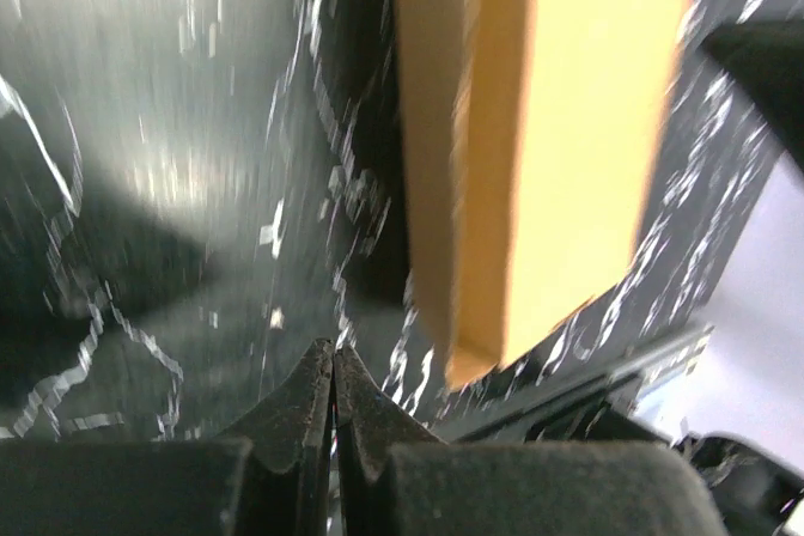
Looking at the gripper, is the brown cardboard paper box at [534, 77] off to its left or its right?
right
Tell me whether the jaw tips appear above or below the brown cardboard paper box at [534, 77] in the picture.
below
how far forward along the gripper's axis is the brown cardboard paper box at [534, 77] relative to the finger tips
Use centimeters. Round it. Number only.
5
